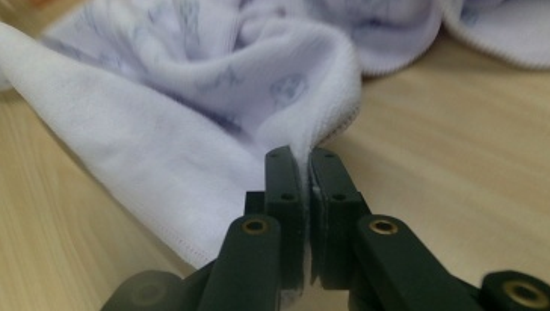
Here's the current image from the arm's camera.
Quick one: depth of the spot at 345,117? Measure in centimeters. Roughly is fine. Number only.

13

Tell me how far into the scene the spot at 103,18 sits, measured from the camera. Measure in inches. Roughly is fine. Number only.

10

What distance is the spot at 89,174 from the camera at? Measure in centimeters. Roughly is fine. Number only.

20

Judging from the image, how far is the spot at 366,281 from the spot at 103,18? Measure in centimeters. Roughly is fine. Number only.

27

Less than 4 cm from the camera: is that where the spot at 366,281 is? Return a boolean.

false

